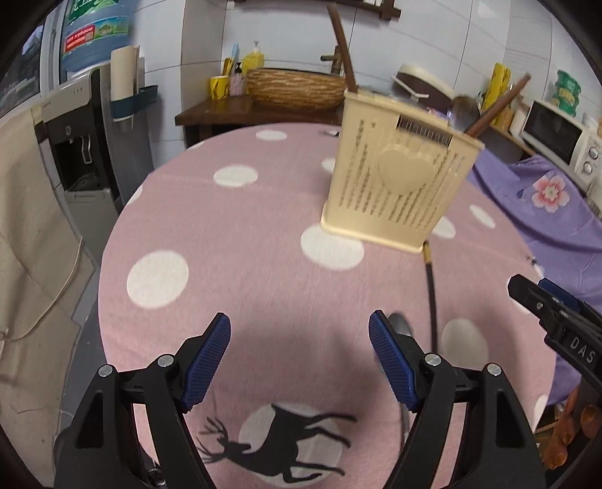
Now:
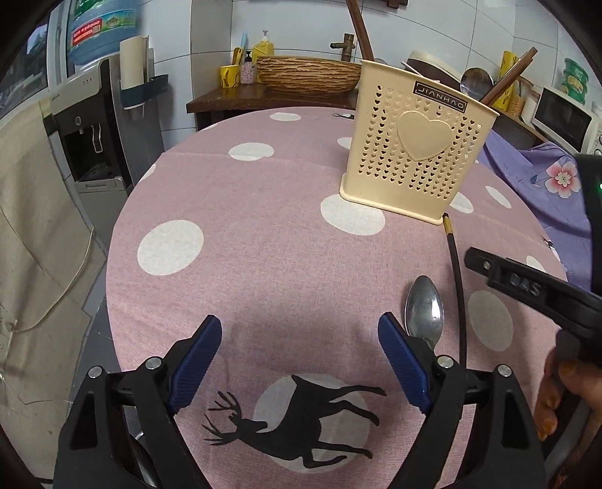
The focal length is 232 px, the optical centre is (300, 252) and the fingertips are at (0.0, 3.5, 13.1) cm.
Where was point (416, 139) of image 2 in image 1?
[397, 173]
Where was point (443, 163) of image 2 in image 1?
[424, 196]
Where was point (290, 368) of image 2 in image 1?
[270, 398]
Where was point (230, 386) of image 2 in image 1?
[217, 413]
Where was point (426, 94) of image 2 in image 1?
[409, 128]
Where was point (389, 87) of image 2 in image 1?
[372, 121]
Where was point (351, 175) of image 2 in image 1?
[332, 207]
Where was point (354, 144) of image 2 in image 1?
[335, 177]
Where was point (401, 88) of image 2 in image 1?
[384, 123]
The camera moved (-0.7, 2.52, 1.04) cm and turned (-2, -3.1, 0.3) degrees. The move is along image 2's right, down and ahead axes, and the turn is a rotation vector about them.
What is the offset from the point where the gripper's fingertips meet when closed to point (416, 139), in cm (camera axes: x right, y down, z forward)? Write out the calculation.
In image 1: (397, 173)
Lens distortion: too large to triangulate
Estimated depth ≈ 18.1 cm
Right of the camera ≈ 11.0 cm
Down from the camera ≈ -10.8 cm
From the fingertips = (right, down, depth) - fingertips = (11.0, -10.8, 18.1) - (0.0, 3.5, 13.1) = (11.0, -14.3, 5.0) cm
Between the fingers? no
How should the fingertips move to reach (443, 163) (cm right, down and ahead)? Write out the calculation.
In image 1: (424, 196)
Lens distortion: too large to triangulate
Estimated depth ≈ 19.1 cm
Right of the camera ≈ 14.7 cm
Down from the camera ≈ -9.1 cm
From the fingertips = (right, down, depth) - fingertips = (14.7, -9.1, 19.1) - (0.0, 3.5, 13.1) = (14.7, -12.6, 6.0) cm
Between the fingers? no
